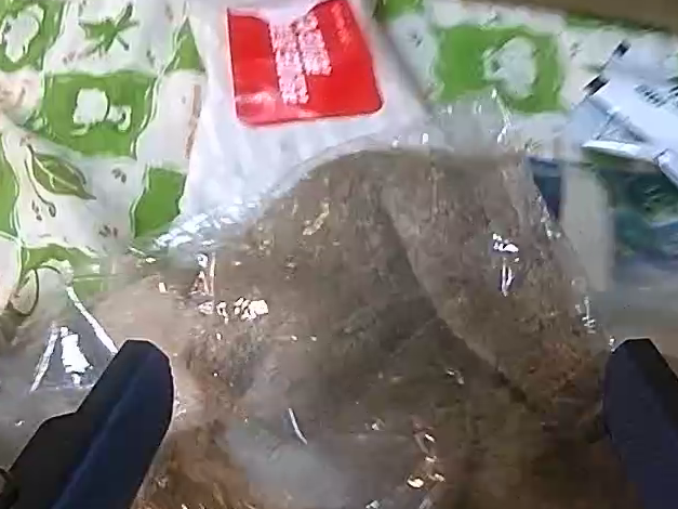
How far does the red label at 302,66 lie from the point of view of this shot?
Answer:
Around 18.2 cm.
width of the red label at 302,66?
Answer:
The red label at 302,66: about 4.0 cm.
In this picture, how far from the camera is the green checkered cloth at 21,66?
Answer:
Approximately 22.1 cm.
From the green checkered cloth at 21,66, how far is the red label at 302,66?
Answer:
Close to 12.2 cm.
